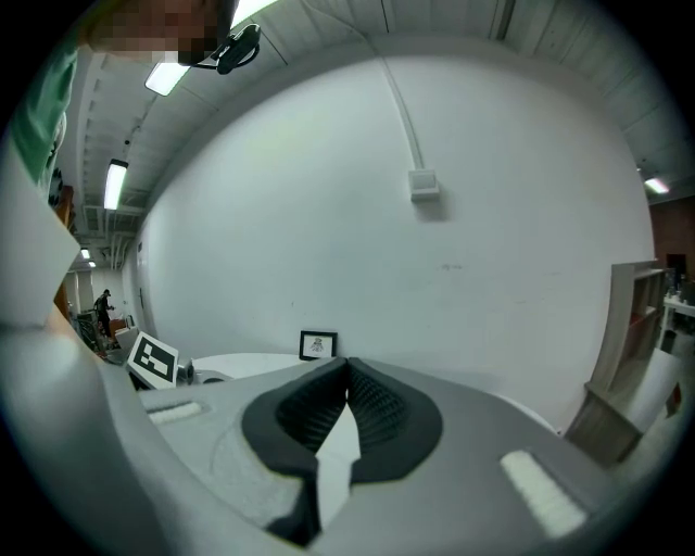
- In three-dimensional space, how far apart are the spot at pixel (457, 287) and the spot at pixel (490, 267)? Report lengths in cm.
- approx. 12.7 centimeters
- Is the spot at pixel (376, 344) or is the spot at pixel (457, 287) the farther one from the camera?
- the spot at pixel (376, 344)
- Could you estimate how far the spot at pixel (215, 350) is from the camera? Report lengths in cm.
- approx. 82.6 centimeters
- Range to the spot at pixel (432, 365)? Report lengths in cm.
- approx. 48.8 centimeters
